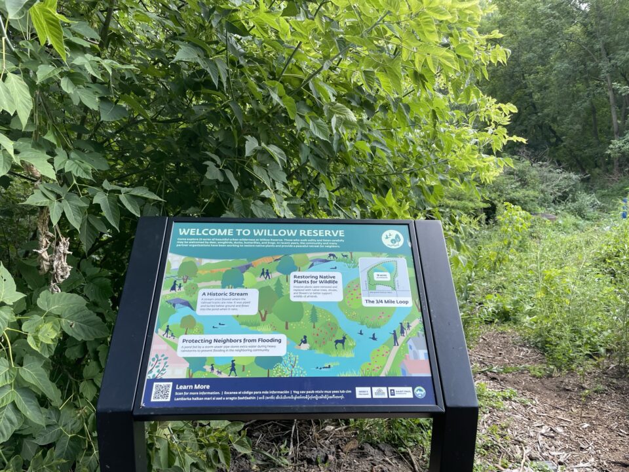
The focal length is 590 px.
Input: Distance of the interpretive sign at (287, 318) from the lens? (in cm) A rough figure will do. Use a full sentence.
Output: The distance from the camera to the interpretive sign at (287, 318) is 161 centimeters.
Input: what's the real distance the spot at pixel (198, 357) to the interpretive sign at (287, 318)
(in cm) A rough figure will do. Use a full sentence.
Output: The spot at pixel (198, 357) and the interpretive sign at (287, 318) are 26 centimeters apart.
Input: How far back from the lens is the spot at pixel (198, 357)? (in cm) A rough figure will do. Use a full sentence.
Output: Along the camera's viewing axis, the spot at pixel (198, 357) is 154 centimeters out.
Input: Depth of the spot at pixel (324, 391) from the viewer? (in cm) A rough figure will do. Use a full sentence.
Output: The camera sees the spot at pixel (324, 391) at a depth of 150 centimeters.
